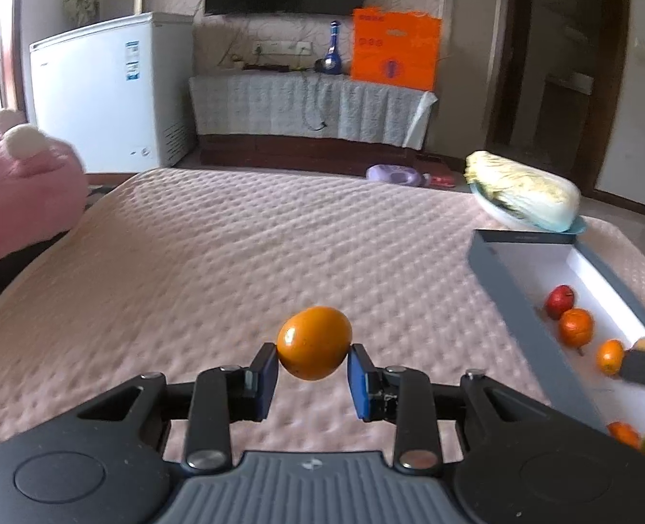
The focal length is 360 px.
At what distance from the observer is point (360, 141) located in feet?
5.694

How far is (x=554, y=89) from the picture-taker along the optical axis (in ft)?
8.370

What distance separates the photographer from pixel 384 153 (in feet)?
5.763

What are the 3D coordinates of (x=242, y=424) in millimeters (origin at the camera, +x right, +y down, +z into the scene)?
(-52, 106, 215)

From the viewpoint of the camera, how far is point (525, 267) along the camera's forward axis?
387 millimetres

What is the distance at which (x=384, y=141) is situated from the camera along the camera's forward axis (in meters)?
1.727

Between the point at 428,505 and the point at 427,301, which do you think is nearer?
the point at 428,505

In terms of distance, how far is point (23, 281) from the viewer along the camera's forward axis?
0.295 meters

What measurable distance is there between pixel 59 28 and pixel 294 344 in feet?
8.513

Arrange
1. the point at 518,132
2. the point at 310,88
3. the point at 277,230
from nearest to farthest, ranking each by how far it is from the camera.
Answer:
the point at 277,230, the point at 310,88, the point at 518,132

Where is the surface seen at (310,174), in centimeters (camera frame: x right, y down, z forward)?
(-5.9, -45.1, 181.3)

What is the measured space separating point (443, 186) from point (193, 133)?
1483 mm

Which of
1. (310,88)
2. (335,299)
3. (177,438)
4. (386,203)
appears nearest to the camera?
(177,438)

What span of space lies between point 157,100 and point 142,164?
1.128ft

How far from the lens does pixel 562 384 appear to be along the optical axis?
8.61 inches

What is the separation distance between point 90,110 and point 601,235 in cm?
206.7

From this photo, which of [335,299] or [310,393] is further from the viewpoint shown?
[335,299]

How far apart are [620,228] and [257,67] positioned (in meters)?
2.587

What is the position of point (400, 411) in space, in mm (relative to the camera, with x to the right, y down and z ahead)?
(19, 36, 80)

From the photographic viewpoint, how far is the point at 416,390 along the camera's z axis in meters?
0.091

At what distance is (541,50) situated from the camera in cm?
249.7

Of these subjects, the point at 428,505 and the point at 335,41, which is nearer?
the point at 428,505

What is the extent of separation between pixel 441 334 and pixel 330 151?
1592 mm
